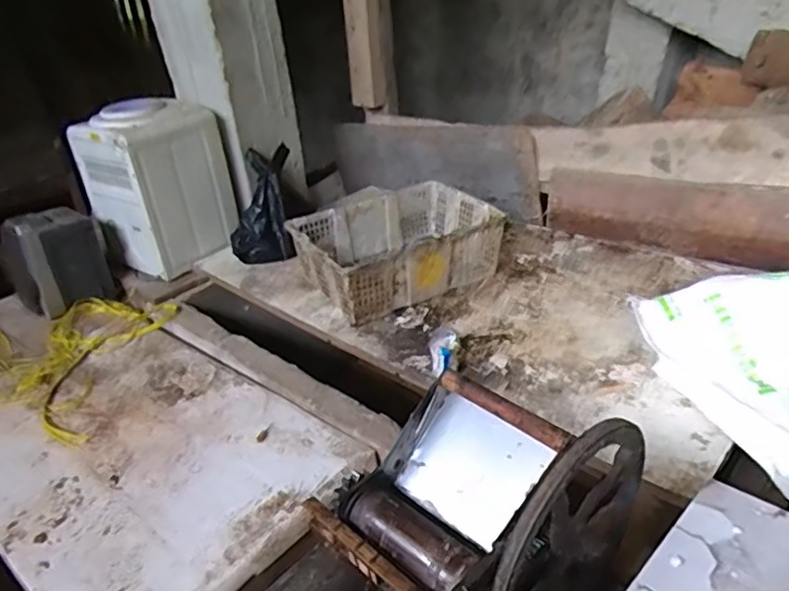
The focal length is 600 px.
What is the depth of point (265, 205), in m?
1.66
